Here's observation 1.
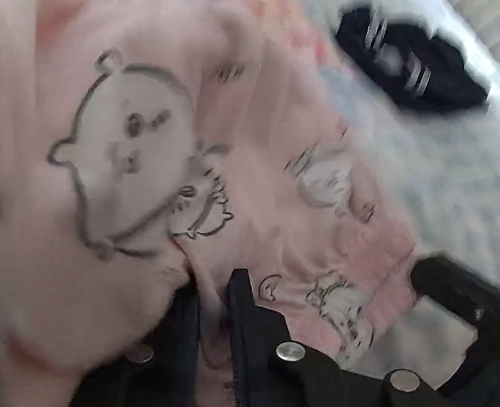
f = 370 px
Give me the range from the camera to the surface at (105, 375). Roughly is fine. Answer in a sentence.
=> The camera's distance to the surface at (105, 375) comes out to 7 centimeters.
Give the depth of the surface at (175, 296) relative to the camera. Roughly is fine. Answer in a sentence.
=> The depth of the surface at (175, 296) is 10 centimeters.
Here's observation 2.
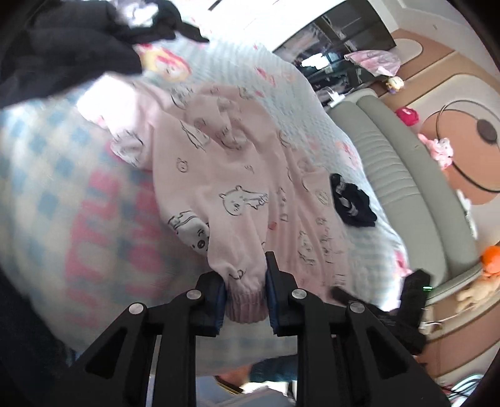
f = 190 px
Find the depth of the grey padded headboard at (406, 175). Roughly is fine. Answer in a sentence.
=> Measured from the camera, the grey padded headboard at (406, 175) is 75 centimeters away.
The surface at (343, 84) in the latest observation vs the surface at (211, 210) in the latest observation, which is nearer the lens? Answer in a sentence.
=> Out of the surface at (343, 84) in the latest observation and the surface at (211, 210) in the latest observation, closest to the camera is the surface at (211, 210) in the latest observation.
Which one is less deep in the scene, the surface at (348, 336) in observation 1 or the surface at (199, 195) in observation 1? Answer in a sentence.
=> Checking the surface at (348, 336) in observation 1 against the surface at (199, 195) in observation 1, the one with less depth is the surface at (199, 195) in observation 1.
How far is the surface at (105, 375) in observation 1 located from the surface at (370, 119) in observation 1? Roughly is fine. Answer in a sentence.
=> The surface at (105, 375) in observation 1 and the surface at (370, 119) in observation 1 are 26 centimeters apart.
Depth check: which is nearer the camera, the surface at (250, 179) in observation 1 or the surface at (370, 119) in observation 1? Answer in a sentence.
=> Between the surface at (250, 179) in observation 1 and the surface at (370, 119) in observation 1, the one closer to the camera is the surface at (250, 179) in observation 1.
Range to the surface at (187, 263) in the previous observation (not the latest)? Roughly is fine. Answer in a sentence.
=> Seen from the camera, the surface at (187, 263) in the previous observation (not the latest) lies at a depth of 11 centimeters.
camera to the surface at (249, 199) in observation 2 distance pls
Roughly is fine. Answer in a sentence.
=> The surface at (249, 199) in observation 2 has a depth from the camera of 14 centimeters.
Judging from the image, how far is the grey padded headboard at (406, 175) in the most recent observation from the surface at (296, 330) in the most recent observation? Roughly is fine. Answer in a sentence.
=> The vector from the grey padded headboard at (406, 175) in the most recent observation to the surface at (296, 330) in the most recent observation has a length of 111 centimeters.
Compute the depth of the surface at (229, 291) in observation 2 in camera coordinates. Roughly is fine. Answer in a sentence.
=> The surface at (229, 291) in observation 2 has a depth from the camera of 9 centimeters.
